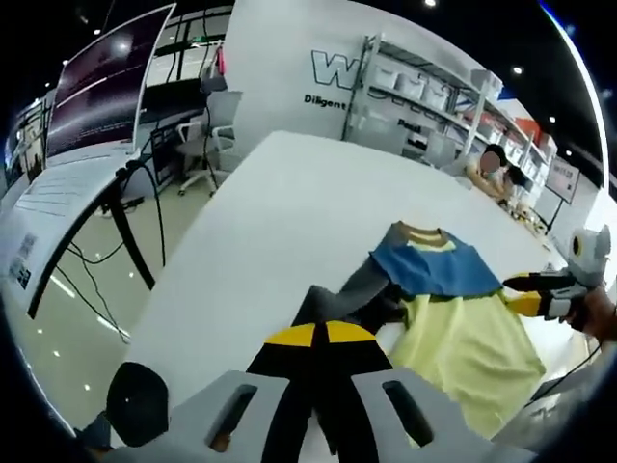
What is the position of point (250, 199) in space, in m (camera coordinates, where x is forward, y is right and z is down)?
(0.384, -0.124, -0.062)

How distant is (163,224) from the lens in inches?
52.53

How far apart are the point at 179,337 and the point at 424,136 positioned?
3.011 meters

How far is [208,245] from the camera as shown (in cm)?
26.7

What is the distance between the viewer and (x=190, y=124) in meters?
1.548

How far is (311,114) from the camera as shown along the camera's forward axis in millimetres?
2302

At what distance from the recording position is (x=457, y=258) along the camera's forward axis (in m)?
0.343

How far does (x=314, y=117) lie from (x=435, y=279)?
2568mm

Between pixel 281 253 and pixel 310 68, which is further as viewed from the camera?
pixel 310 68

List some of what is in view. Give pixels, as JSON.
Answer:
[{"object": "dark sleeve", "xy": [336, 305]}]

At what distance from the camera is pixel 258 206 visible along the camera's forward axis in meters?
0.366

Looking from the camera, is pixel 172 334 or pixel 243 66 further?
pixel 243 66

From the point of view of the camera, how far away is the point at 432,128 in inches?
93.72

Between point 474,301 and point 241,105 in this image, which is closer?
point 474,301

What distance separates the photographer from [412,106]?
2204mm

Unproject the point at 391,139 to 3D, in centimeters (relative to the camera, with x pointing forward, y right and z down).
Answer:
(182.9, 79.6, -93.4)

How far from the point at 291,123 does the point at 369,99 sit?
107.0cm

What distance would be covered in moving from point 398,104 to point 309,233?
2.786 meters
